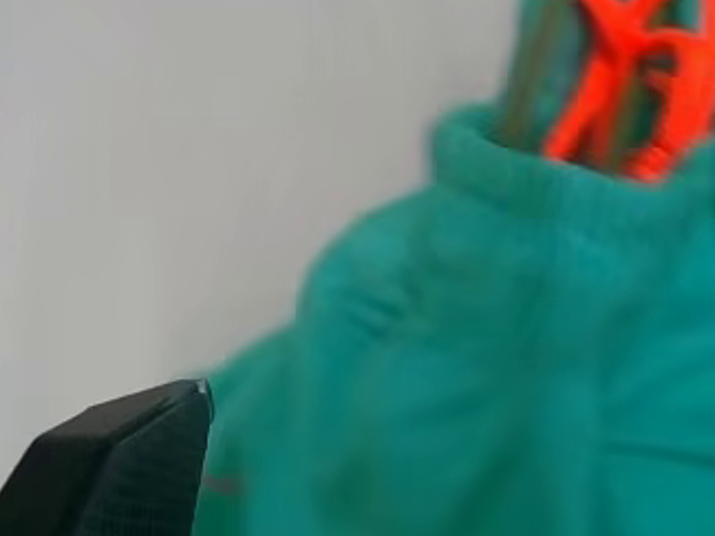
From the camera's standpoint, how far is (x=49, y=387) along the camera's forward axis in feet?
0.837

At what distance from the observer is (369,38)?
299 mm

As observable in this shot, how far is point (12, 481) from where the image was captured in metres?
0.075

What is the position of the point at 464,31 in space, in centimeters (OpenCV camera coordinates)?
(3.5, -7.6, 28.7)

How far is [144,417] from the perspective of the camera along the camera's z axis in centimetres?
8.7

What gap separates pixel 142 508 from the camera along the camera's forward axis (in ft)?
0.269

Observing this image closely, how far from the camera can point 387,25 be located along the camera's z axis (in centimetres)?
30.0

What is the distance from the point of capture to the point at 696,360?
0.194m

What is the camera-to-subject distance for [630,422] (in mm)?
185

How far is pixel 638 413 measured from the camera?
0.186 m
